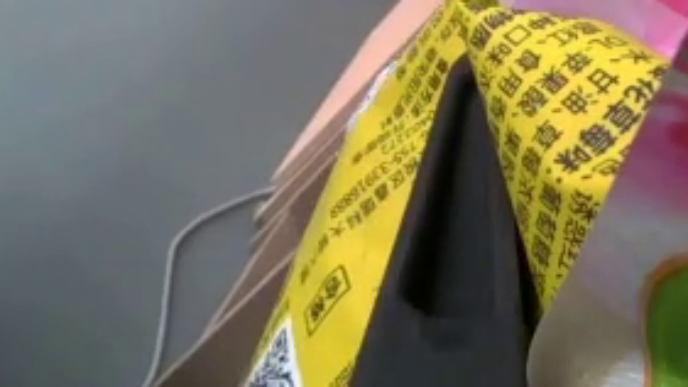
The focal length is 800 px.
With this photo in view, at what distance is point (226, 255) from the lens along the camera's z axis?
4.148 feet

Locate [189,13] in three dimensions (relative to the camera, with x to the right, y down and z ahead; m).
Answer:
(-0.272, -0.326, 1.464)

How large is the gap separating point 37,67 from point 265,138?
1.214 ft

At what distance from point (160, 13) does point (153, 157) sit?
301mm

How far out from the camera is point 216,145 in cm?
135.4

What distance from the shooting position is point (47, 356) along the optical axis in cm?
106.6

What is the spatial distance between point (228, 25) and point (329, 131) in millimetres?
472

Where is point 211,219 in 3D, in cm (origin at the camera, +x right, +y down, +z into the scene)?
(-19.7, 3.6, 127.7)

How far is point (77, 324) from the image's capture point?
110.0 cm

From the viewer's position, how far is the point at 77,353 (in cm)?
108.2

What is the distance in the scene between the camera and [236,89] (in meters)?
1.44

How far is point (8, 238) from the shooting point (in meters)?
1.11

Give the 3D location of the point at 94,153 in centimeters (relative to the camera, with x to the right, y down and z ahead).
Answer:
(-35.8, -6.3, 123.3)

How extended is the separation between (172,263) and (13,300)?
0.21 m

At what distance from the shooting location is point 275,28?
5.159 feet

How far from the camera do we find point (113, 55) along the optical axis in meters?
1.33
